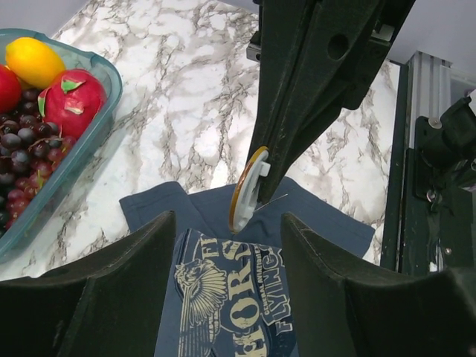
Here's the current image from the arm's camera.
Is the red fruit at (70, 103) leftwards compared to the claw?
Yes
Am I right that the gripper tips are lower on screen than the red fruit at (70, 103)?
Yes
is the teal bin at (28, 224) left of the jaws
Yes
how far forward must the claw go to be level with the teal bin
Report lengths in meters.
0.098 m
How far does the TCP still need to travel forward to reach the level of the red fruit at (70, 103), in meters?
0.263 m
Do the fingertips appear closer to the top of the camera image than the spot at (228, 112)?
No
